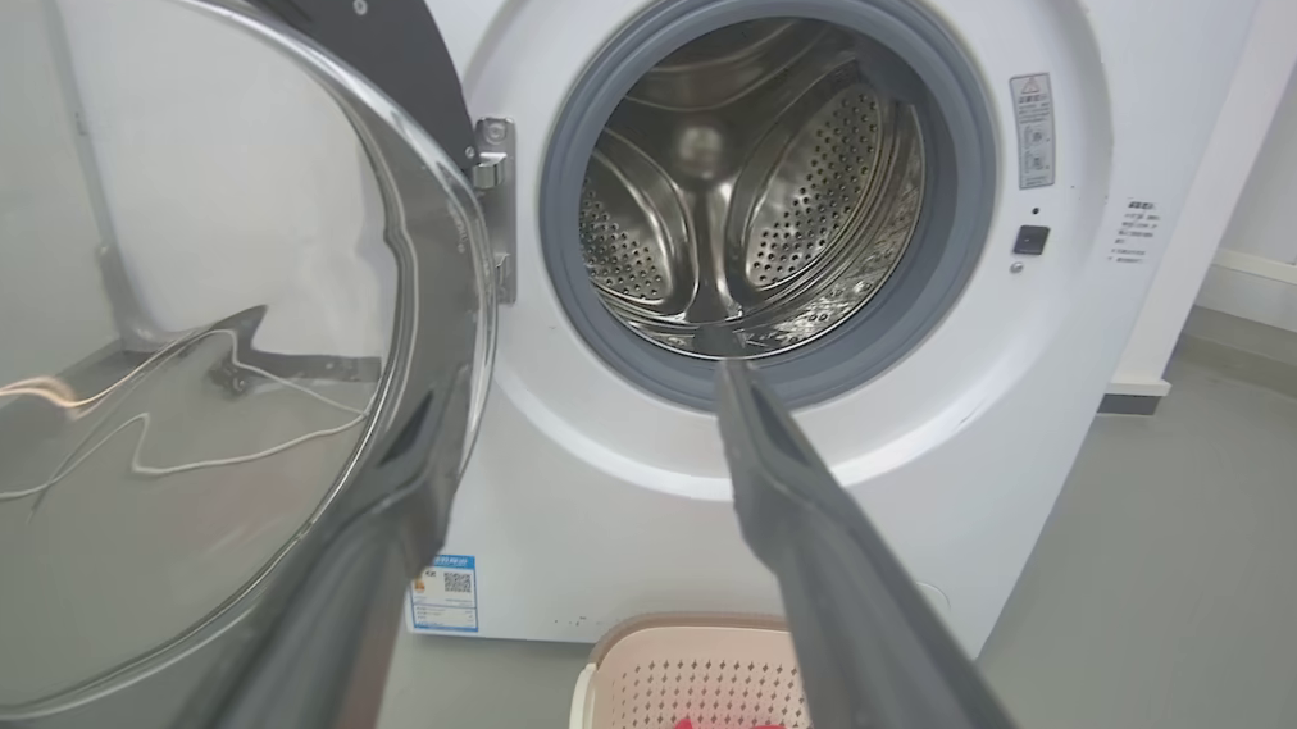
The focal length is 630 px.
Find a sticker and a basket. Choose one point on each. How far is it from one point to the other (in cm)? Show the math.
Sticker: pixel (1033, 86), depth ≈ 43.4 cm
Basket: pixel (702, 669), depth ≈ 58.1 cm
Difference in the image plane ≈ 52.8 cm
Depth difference = 58.1 − 43.4 = 14.7 cm
Straight-line distance = √(difference in the image plane² + depth difference²) = √(52.8² + 14.7²) = 54.8 cm
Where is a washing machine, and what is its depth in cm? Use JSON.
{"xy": [645, 112], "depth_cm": 80.5}
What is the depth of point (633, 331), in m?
0.558
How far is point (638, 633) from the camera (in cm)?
55.4
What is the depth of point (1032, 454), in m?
0.548
